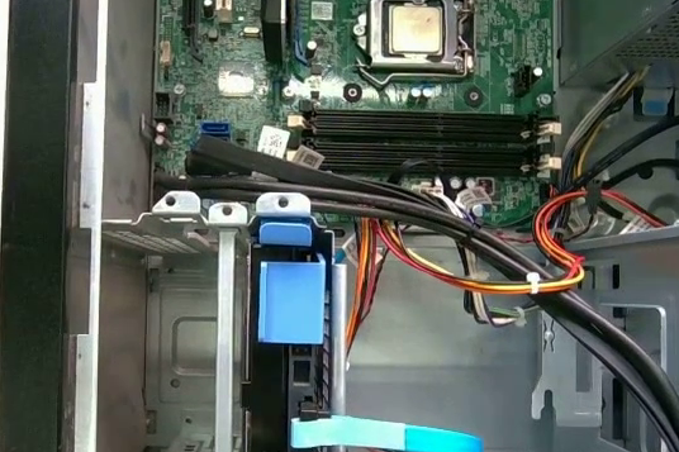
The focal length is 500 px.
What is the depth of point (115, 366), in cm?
24.4
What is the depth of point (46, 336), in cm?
14.2
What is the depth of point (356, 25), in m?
0.304
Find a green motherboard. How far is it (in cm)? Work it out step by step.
Pixel: (218, 76)
Endpoints: (156, 72), (552, 72)
Apparent size = 552 - 156 = 396 px
Physical size ≈ 24.5 cm
Distance from the camera = focal length · physical size / apparent size = 500 · 24.5 / 396 = 30.9 cm
